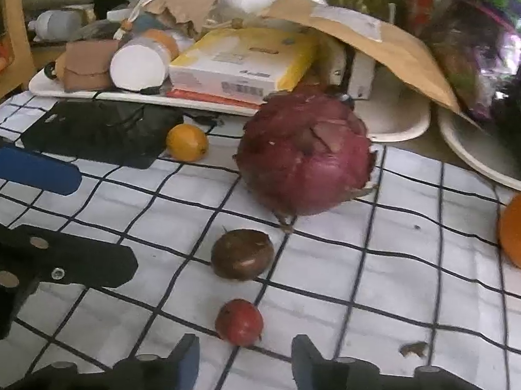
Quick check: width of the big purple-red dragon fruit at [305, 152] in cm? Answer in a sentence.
Edge to edge, the big purple-red dragon fruit at [305, 152] spans 7.7 centimetres.
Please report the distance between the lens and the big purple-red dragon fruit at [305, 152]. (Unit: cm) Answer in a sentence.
Seen from the camera, the big purple-red dragon fruit at [305, 152] lies at a depth of 19.2 centimetres.
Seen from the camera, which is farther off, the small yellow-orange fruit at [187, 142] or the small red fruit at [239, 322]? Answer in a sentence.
Of the small yellow-orange fruit at [187, 142] and the small red fruit at [239, 322], the camera is farther from the small yellow-orange fruit.
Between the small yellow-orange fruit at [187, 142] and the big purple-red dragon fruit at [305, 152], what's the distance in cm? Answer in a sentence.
Taking depth into account, the small yellow-orange fruit at [187, 142] and the big purple-red dragon fruit at [305, 152] are 10.6 centimetres apart.
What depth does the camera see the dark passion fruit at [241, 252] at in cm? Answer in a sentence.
Looking through the camera, the dark passion fruit at [241, 252] is about 19.8 centimetres away.
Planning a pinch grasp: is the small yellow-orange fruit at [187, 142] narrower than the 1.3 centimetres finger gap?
No.
